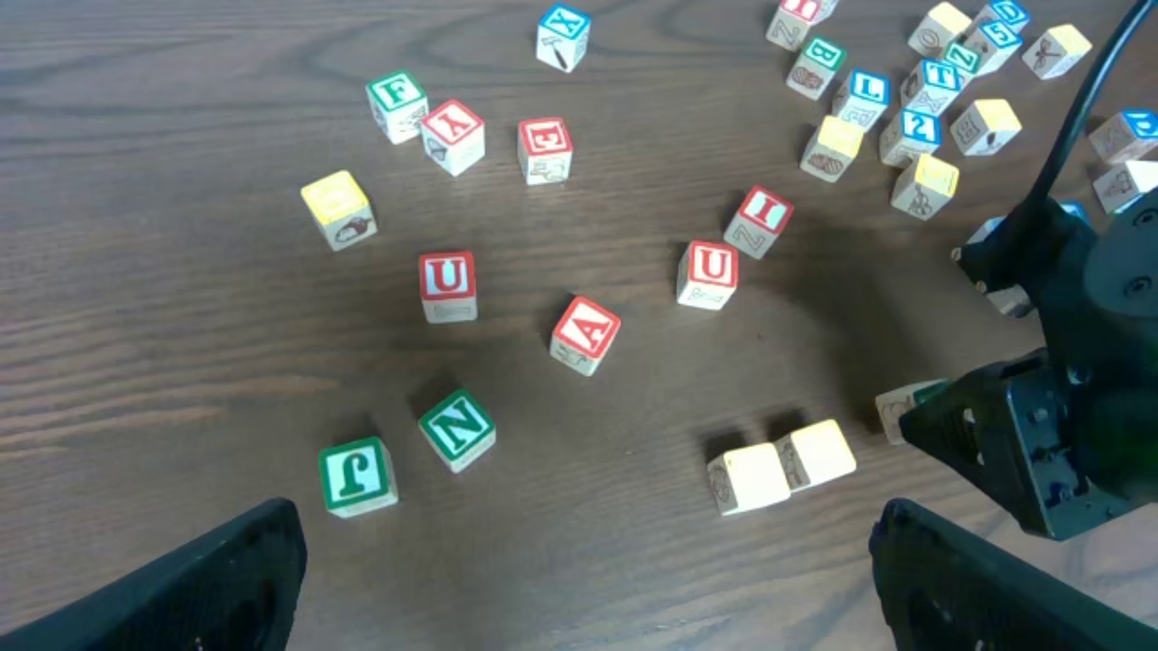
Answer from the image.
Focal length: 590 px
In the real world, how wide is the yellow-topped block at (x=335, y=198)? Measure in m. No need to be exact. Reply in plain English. In reality, the yellow-topped block at (x=335, y=198) is 0.03 m wide.
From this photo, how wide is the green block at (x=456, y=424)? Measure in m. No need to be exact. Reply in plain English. The width of the green block at (x=456, y=424) is 0.03 m.
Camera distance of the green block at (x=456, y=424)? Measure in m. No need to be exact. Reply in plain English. Seen from the camera, the green block at (x=456, y=424) lies at a depth of 0.30 m.
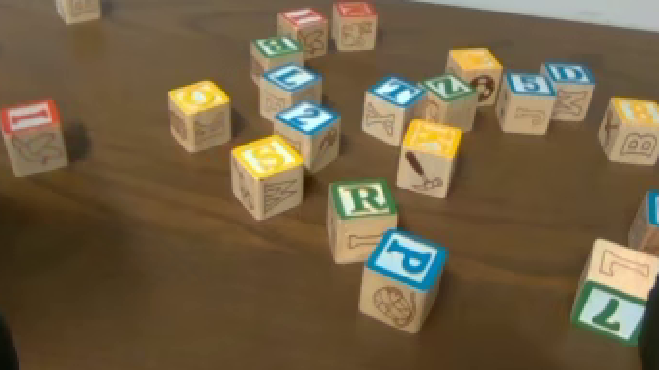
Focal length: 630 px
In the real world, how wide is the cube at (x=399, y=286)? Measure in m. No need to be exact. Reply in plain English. In reality, the cube at (x=399, y=286) is 0.03 m wide.
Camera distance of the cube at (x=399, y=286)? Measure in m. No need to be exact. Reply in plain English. Seen from the camera, the cube at (x=399, y=286) lies at a depth of 0.27 m.
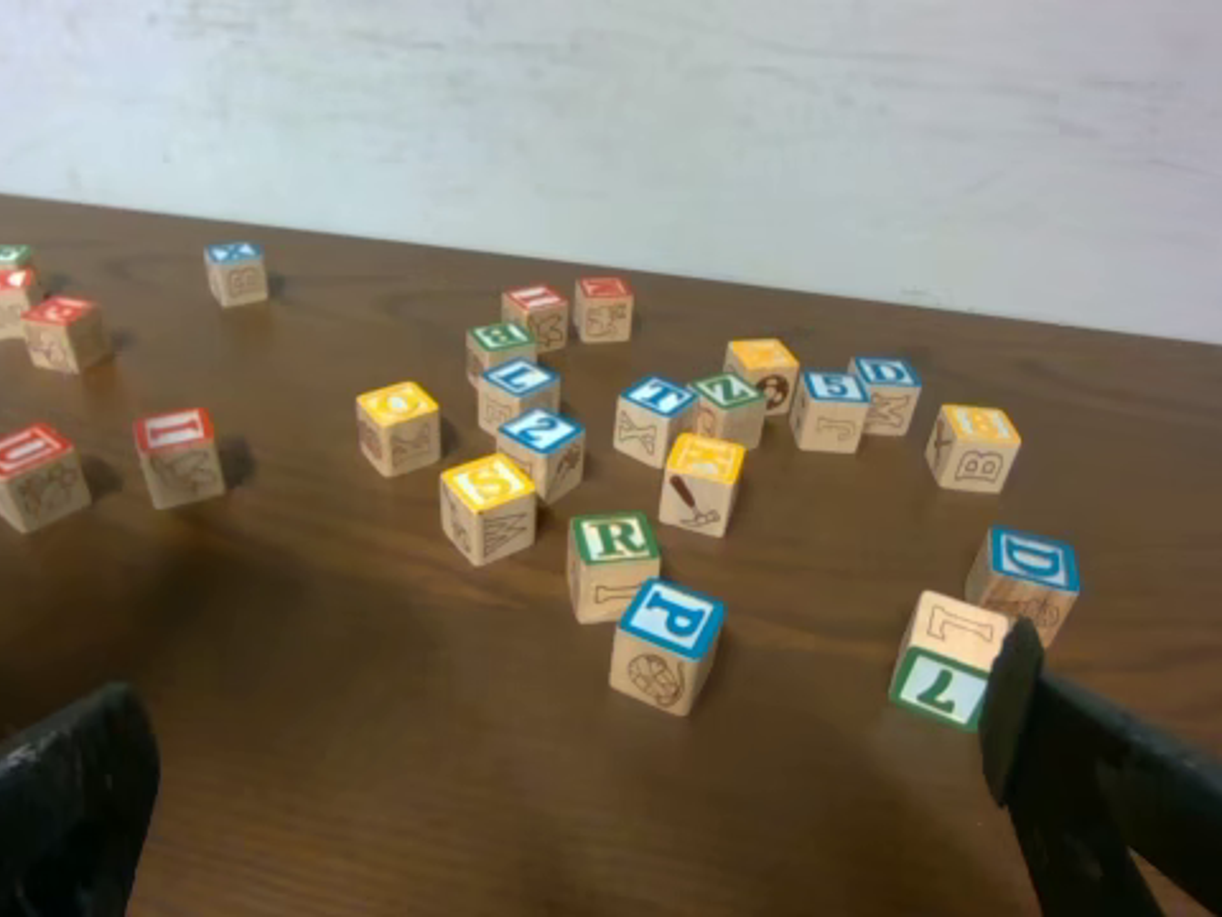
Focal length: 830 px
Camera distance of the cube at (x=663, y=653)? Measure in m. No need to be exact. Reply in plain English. Seen from the camera, the cube at (x=663, y=653) lies at a depth of 0.27 m.
